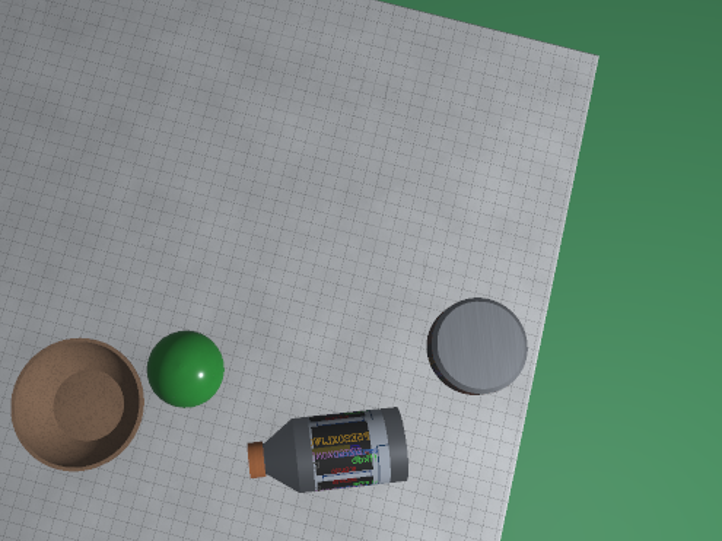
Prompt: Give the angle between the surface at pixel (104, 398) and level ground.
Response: approx. 0 deg

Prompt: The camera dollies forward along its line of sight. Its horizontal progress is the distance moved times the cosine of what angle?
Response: approx. 78 deg

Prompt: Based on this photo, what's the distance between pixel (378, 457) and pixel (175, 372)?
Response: approx. 0.181 m

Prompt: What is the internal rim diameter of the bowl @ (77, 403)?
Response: approx. 0.105 m

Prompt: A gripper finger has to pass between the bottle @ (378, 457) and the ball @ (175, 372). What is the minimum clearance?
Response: approx. 0.050 m

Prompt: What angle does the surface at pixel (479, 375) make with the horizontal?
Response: approx. 0 deg

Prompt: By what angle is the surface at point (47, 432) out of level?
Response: approx. 53 deg

